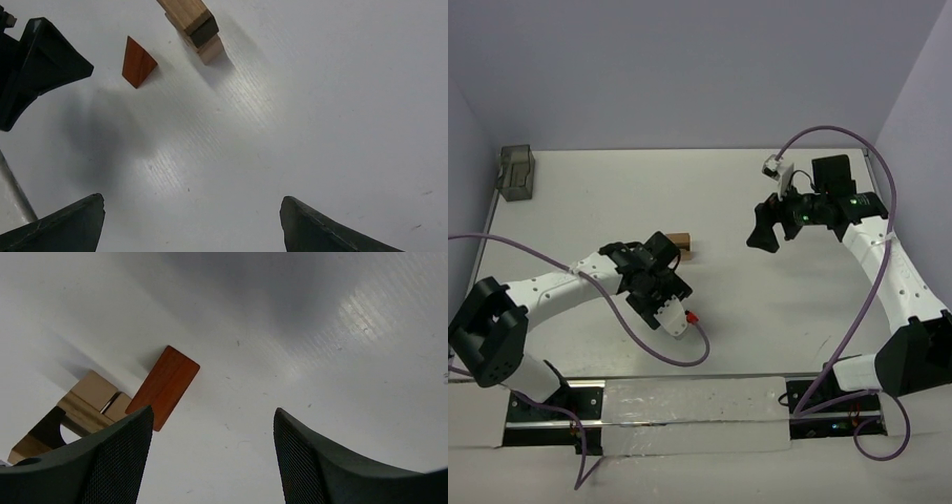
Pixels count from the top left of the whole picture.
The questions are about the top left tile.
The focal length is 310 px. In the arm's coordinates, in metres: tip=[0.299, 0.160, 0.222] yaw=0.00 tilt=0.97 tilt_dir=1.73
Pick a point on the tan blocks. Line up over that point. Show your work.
Tan blocks: pixel (183, 8)
Going straight down, the gripper lands at: (241, 193)
Error right in the image ≈ -0.041 m
Error up in the image ≈ 0.173 m
Image right, in the arm's axes = (cos(yaw), sin(yaw)) = (cos(0.00), sin(0.00)) = (1.000, 0.000)
Image up, in the arm's axes = (-sin(yaw), cos(yaw)) = (0.000, 1.000)
Move = error right × image right + error up × image up = -0.041 × (1.000, 0.000) + 0.173 × (0.000, 1.000) = (-0.041, 0.173) m
Target = tip + move = (0.299, 0.160) + (-0.041, 0.173) = (0.258, 0.333) m
Distance to move = √((-0.041)² + 0.173²) = 0.178 m
Lined up already (within 0.02 m)? 0.178 ≥ 0.02, so no
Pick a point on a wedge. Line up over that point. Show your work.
Wedge: pixel (138, 61)
Going straight down, the gripper lands at: (241, 193)
Error right in the image ≈ -0.116 m
Error up in the image ≈ 0.154 m
Image right, in the arm's axes = (cos(yaw), sin(yaw)) = (cos(0.00), sin(0.00)) = (1.000, 0.000)
Image up, in the arm's axes = (-sin(yaw), cos(yaw)) = (0.000, 1.000)
Move = error right × image right + error up × image up = -0.116 × (1.000, 0.000) + 0.154 × (0.000, 1.000) = (-0.116, 0.154) m
Target = tip + move = (0.299, 0.160) + (-0.116, 0.154) = (0.183, 0.314) m
Distance to move = √((-0.116)² + 0.154²) = 0.193 m
Lined up already (within 0.02 m)? 0.193 ≥ 0.02, so no
